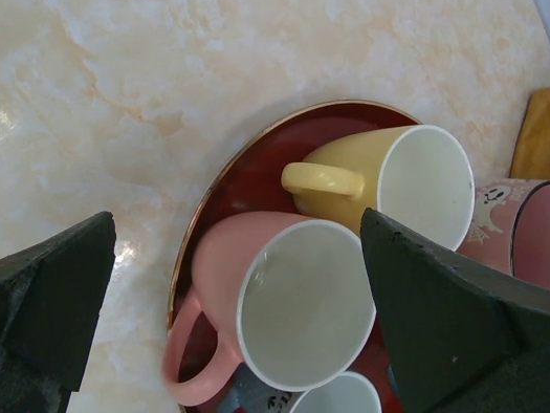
Scanning the picture right to left like Arabic text, which would you reach first, the pink cup at (281, 286) or the pale yellow cup at (409, 172)?
Answer:
the pale yellow cup
If the camera were centred on the pale yellow cup at (409, 172) and should pan to centre the pink cup at (281, 286), which pan direction would be an error, right or left?
Answer:
right
